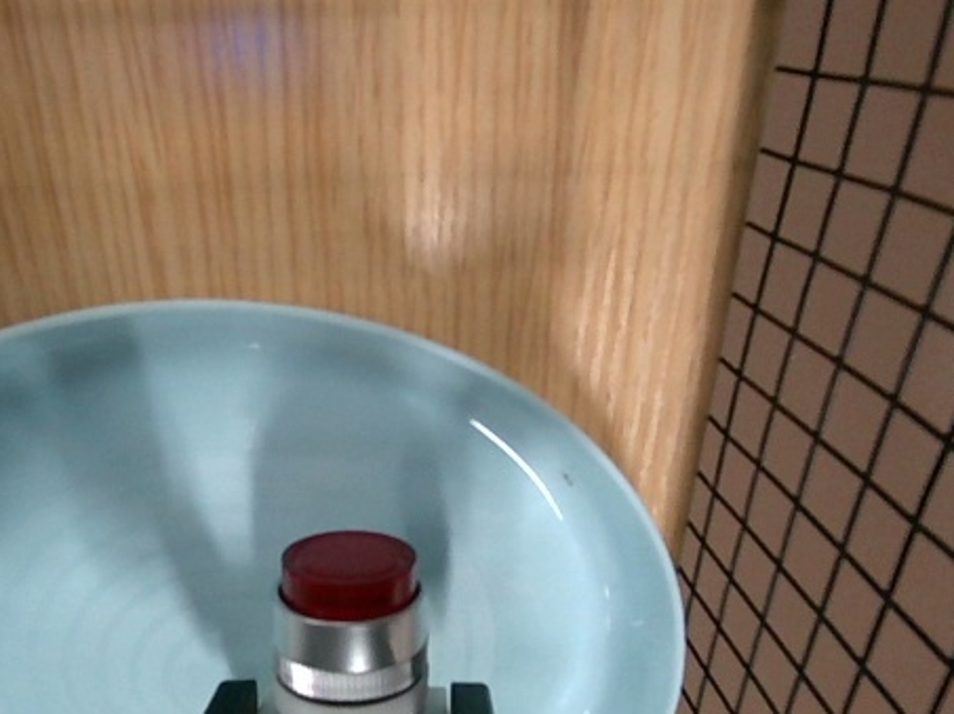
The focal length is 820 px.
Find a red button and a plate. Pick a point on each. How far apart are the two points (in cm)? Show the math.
Red button: pixel (342, 576), depth ~ 13.3 cm
Plate: pixel (1, 582), depth ~ 16.0 cm
Difference in the image plane ~ 7.0 cm
Depth difference = 16.0 - 13.3 = 2.7 cm
Distance = sqrt(difference in the image plane**2 + depth difference**2) = sqrt(7.0**2 + 2.7**2) = 7.5 cm
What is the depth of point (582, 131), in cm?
13.4
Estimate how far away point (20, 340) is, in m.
0.126
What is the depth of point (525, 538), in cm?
16.4
